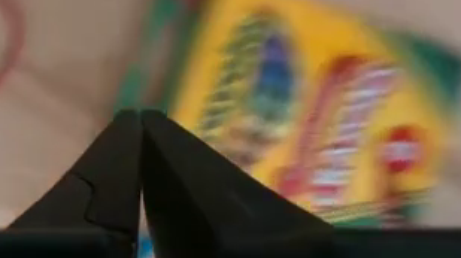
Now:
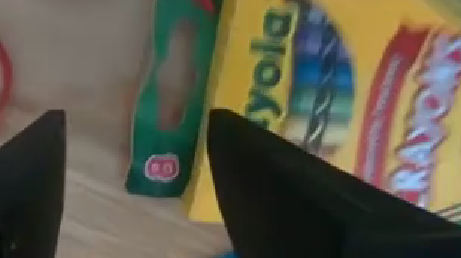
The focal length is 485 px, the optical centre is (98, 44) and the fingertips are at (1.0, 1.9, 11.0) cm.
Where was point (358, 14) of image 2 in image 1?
[311, 37]
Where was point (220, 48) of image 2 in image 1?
[193, 46]
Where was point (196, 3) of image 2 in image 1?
[182, 7]
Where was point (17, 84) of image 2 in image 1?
[23, 48]
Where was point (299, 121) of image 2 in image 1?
[250, 115]
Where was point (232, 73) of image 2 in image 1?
[201, 68]
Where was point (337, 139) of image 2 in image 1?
[277, 134]
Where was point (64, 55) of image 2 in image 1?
[67, 30]
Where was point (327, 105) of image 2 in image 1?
[273, 106]
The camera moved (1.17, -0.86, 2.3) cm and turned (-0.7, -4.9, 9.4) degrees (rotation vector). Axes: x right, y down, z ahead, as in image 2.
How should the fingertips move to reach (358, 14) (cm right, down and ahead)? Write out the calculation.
In image 1: (311, 37)
Lens distortion: small
With the camera's turn undone = (311, 37) rotated by (0.7, 4.9, -9.4) degrees = (358, -9)
Parallax in y = -9 - 14 = -23 px
Pixels from centre = -9 - 44 = -53 px
Depth = (focal length * move down - pixels from centre * move ahead) / parallax = (485 * (-0.86) - (-53) * 2.3) / (-23) = (-417.1 - (-121.9)) / (-23) = -295.2 / (-23) = 12.8 cm
Right of the camera = (x - centre x) * depth / focal length = (358 - 98) * 12.8 / 485 = 6.9 cm
Down from the camera = (y - centre y) * depth / focal length = (14 - 44) * 12.8 / 485 = -0.8 cm
From the fingertips = (right, down, depth) - fingertips = (6.9, -0.8, 12.8) - (1.0, 1.9, 11.0) = (5.9, -2.7, 1.8) cm
Between the fingers? no
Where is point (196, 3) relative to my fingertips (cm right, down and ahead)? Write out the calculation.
In image 1: (182, 7)
Lens distortion: small
With the camera's turn undone = (182, 7) rotated by (0.7, 4.9, -9.4) degrees = (218, -17)
Parallax in x = 218 - 196 = 22 px
Pixels from centre = 218 - 98 = 120 px
Depth = (focal length * move right - pixels from centre * move ahead) / parallax = (485 * 1.17 - 120 * 2.3) / 22 = (567.45 - 276) / 22 = 291.45 / 22 = 13.2 cm
Right of the camera = (x - centre x) * depth / focal length = (196 - 98) * 13.2 / 485 = 2.7 cm
Down from the camera = (y - centre y) * depth / focal length = (3 - 44) * 13.2 / 485 = -1.1 cm
From the fingertips = (right, down, depth) - fingertips = (2.7, -1.1, 13.2) - (1.0, 1.9, 11.0) = (1.7, -3.0, 2.2) cm
Between the fingers? no
